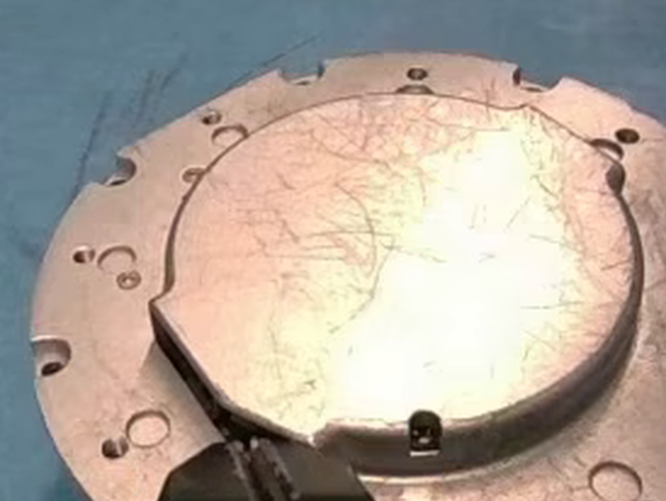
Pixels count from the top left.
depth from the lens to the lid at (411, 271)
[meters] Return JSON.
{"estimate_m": 0.124}
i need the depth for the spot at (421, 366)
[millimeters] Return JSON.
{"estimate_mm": 114}
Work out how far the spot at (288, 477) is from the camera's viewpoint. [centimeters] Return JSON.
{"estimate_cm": 9.6}
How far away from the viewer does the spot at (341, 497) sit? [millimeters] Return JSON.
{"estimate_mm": 91}
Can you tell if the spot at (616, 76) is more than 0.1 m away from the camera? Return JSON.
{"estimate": true}
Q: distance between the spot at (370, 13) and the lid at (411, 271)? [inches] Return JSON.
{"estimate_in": 5.5}
